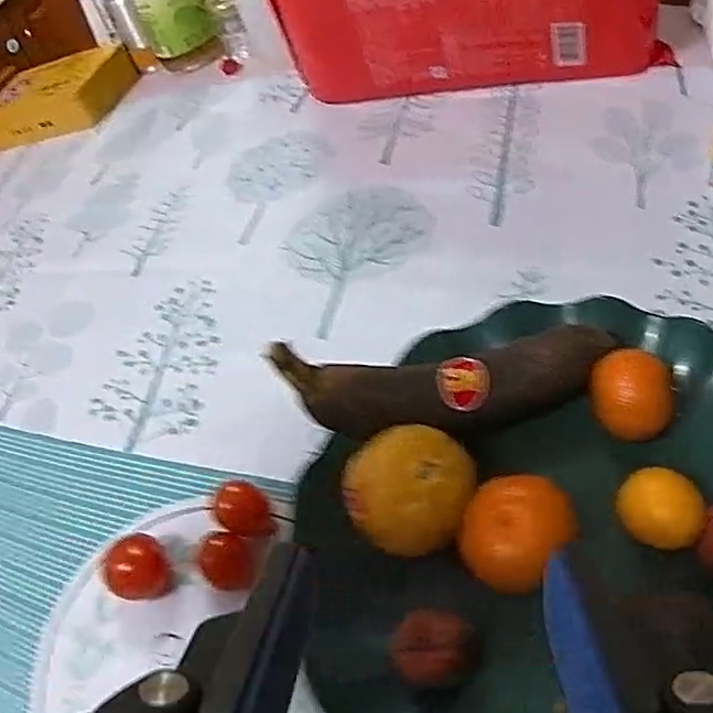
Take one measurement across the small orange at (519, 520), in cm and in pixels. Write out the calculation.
Real span ≈ 4.7 cm
Edges: (477, 578), (549, 480)
Span in pixels = sqrt((549 - 477)^2 + (578 - 480)^2) = 122 px
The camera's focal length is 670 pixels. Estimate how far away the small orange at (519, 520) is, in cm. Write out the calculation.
Depth = focal length * real span / span in pixels = 670 * 4.7 / 122 = 25.8 cm
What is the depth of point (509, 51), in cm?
45.3
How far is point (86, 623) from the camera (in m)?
0.301
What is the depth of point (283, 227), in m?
0.437
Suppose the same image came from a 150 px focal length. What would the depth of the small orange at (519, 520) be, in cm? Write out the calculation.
Depth = focal length * real span / span in pixels = 150 * 4.7 / 122 = 5.8 cm
